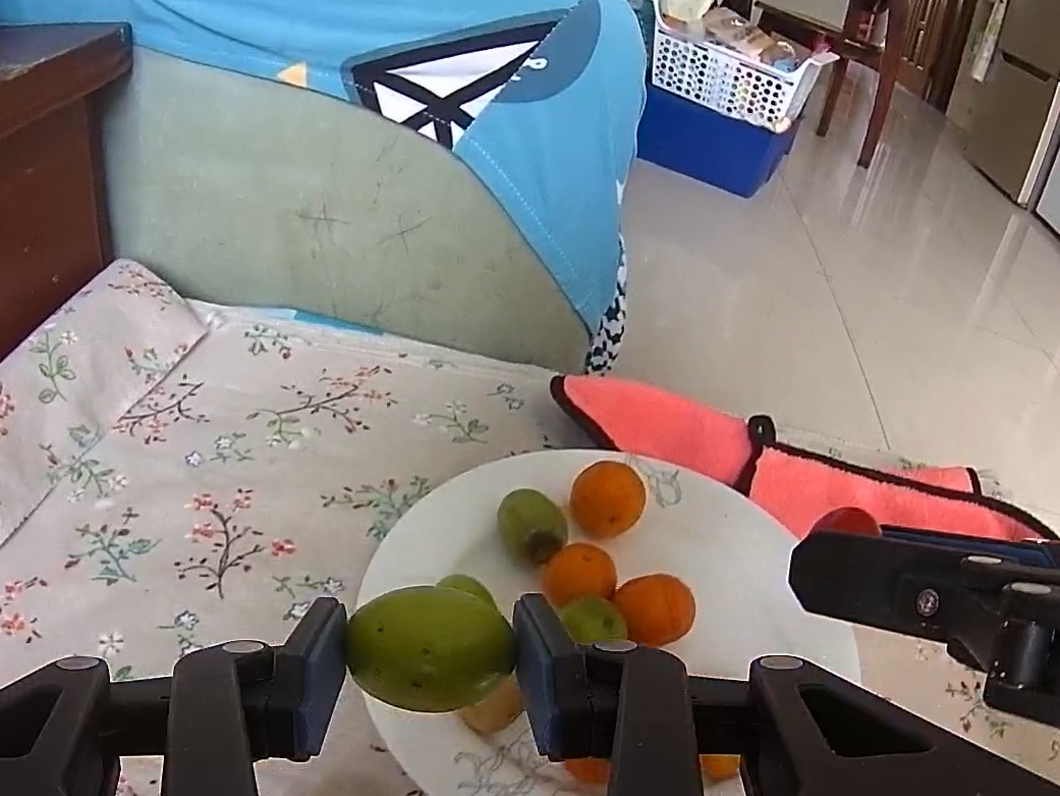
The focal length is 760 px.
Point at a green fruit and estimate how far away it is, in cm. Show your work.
Position in the image: (426, 649)
Opposite edges: (430, 587), (430, 711)
Apparent size = 711 - 587 = 124 px
True size ≈ 2.4 cm
Distance = focal length × true size / apparent size = 760 × 2.4 / 124 = 14.7 cm
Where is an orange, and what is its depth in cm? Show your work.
Position in the image: (607, 497)
Opposite edges: (579, 527), (635, 470)
Apparent size = √((635 - 579)² + (527 - 470)²) = 80 px
True size ≈ 3.4 cm
Distance = focal length × true size / apparent size = 760 × 3.4 / 80 = 32.3 cm
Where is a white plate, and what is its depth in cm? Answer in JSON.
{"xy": [703, 534], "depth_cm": 33.0}
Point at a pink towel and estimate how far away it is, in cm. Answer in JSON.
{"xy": [799, 488], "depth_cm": 34.0}
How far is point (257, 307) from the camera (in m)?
0.472
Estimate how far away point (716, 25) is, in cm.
143.3
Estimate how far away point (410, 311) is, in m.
0.454
